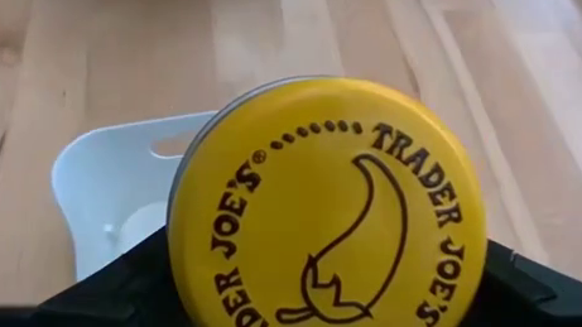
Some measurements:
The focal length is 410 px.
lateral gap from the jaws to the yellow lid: right by 1 millimeter
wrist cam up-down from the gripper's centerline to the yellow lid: up by 23 millimeters
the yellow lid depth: 65 millimeters
